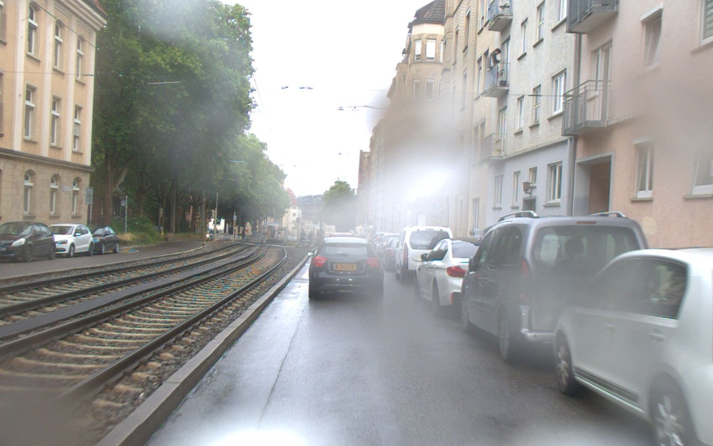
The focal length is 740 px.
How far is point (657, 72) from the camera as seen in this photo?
53.7 feet

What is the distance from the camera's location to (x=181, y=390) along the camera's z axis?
6534 mm

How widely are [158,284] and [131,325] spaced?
20.7ft

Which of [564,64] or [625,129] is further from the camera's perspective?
[564,64]

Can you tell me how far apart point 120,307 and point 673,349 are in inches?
440

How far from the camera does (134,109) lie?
56175mm

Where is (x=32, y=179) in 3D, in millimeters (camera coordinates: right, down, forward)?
(-17454, -2244, 39525)

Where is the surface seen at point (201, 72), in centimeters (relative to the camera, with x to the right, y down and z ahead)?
(-1091, -1010, 5192)

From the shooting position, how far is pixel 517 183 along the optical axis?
28871 millimetres

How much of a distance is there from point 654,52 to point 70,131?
36.0 m

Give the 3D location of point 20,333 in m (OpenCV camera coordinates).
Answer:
(-4.60, 1.44, 10.05)

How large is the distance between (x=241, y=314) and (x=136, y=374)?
5504 mm

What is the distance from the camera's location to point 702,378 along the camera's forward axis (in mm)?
4790

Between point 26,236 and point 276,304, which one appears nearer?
point 276,304

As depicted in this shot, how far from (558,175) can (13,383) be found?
19.2 metres

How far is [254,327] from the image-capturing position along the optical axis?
468 inches

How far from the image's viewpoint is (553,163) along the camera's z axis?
24.2m

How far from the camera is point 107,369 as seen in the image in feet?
24.1

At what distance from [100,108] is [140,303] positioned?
148 ft

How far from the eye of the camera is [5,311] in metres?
11.9

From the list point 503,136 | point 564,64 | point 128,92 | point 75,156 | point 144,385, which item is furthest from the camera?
point 128,92

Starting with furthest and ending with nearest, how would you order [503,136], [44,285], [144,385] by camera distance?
[503,136] → [44,285] → [144,385]
